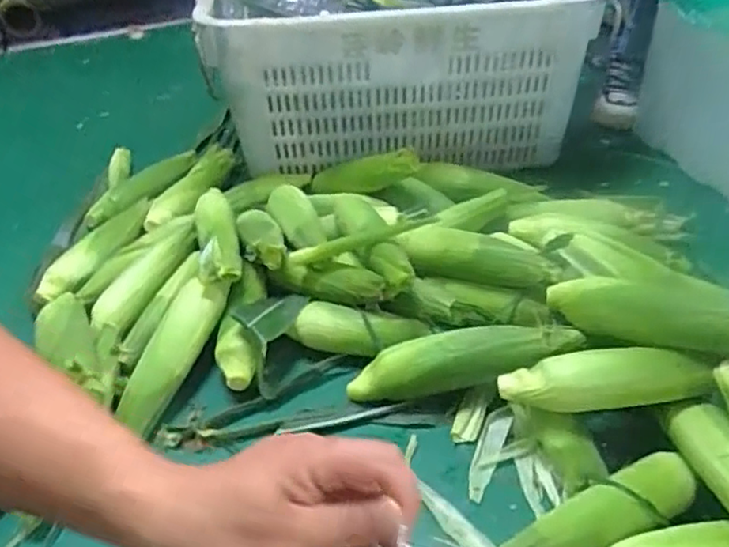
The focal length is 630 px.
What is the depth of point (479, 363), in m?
0.66
